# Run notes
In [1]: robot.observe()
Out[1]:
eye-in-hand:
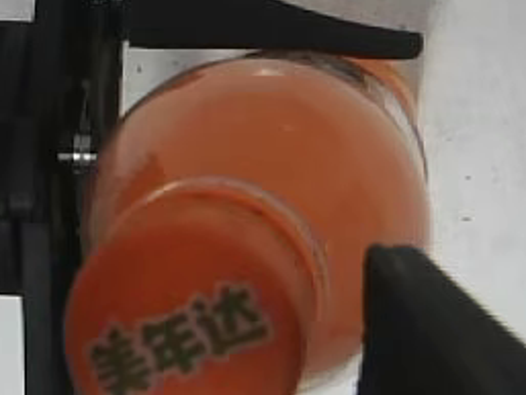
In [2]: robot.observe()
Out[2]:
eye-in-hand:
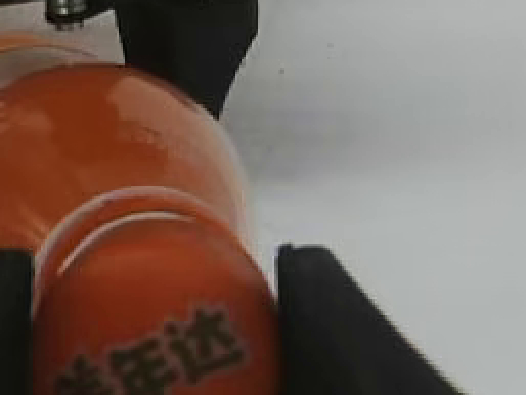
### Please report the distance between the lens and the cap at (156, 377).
105 mm.

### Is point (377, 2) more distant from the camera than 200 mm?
Yep.

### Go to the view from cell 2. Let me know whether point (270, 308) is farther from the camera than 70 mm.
Yep.

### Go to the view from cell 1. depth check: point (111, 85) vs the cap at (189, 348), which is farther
Point (111, 85).

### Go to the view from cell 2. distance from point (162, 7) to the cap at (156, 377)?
139 mm.

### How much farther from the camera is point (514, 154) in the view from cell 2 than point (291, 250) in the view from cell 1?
299 mm.

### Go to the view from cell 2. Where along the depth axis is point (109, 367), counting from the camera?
105 mm.

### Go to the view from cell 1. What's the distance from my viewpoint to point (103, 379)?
114 mm.

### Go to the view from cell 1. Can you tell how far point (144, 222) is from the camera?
114 mm.

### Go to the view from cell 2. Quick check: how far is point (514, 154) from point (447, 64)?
48 mm.

